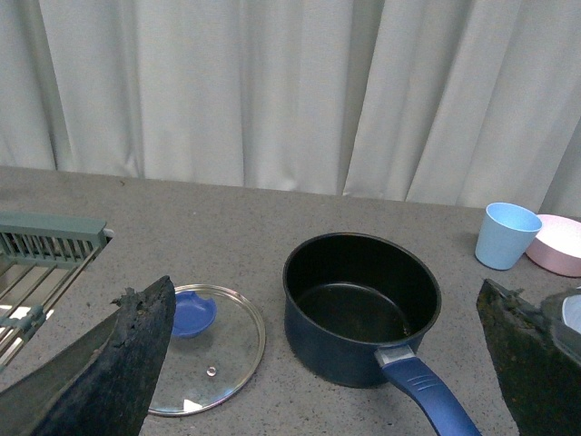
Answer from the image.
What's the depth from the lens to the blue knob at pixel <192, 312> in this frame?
15.2 inches

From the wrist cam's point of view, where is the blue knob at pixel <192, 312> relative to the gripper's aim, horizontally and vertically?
left 4.5 inches and down 8.2 inches

